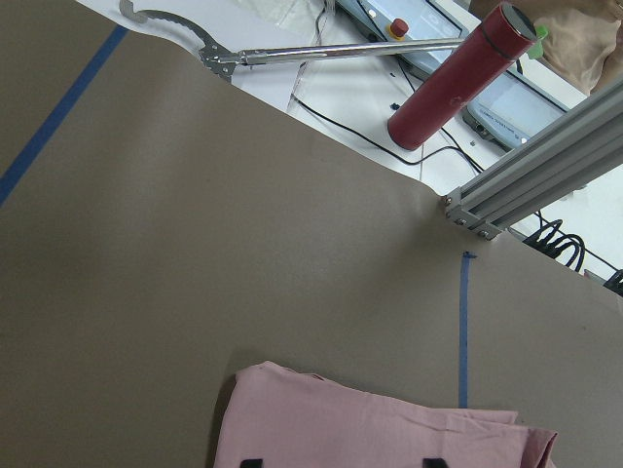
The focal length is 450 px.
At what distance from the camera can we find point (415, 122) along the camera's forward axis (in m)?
0.655

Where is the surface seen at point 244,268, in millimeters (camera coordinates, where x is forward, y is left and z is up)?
(360, 53, -25)

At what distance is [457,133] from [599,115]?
0.426 m

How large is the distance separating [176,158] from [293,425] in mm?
228

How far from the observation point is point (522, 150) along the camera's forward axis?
0.422 meters

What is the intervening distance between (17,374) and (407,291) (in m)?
0.312

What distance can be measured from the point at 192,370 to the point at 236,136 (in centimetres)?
21.1

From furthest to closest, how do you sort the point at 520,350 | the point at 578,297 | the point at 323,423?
the point at 578,297 → the point at 520,350 → the point at 323,423

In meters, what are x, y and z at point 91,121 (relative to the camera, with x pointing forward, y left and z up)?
(0.353, 0.172, 0.090)

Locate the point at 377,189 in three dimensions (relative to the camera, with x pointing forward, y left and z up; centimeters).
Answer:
(47.1, -6.8, 4.9)

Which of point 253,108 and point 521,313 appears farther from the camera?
point 521,313

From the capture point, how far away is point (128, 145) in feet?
1.179

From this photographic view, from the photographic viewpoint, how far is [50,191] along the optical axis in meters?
0.315

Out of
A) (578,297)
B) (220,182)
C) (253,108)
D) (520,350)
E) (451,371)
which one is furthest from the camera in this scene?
(578,297)

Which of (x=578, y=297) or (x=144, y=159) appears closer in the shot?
(x=144, y=159)

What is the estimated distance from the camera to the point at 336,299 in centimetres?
38.7

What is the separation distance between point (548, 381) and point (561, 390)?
0.018 metres

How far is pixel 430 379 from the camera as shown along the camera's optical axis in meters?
0.397

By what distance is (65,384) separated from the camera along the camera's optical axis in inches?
10.62

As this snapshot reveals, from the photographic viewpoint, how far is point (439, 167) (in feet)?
2.338

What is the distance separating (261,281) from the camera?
14.25 inches

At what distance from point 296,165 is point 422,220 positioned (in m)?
0.151

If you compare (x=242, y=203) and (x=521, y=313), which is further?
(x=521, y=313)
